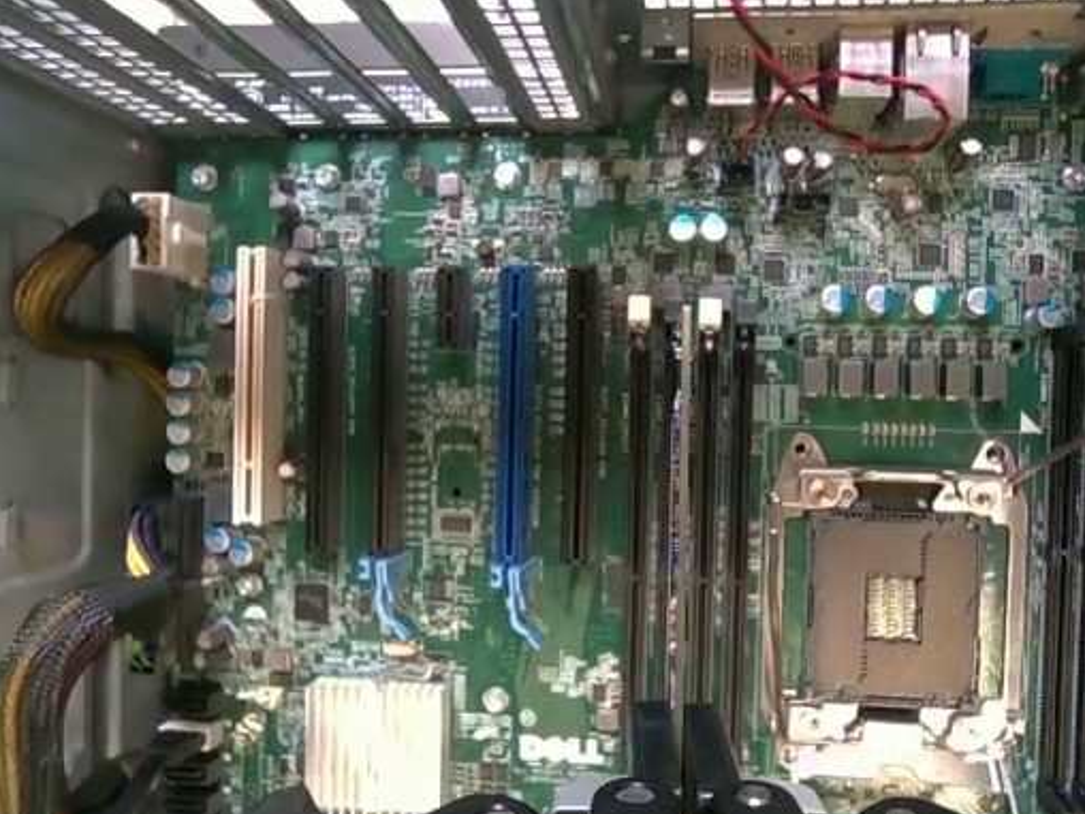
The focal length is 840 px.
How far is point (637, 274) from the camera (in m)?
0.261
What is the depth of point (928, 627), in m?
0.253
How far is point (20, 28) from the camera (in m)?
0.192
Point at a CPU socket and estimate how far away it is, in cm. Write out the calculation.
Location: (893, 607)
Edges: (888, 773), (899, 469)
Apparent size = √((899 − 888)² + (773 − 469)²) = 304 px
True size ≈ 8.9 cm
Depth = focal length × true size / apparent size = 840 × 8.9 / 304 = 24.6 cm
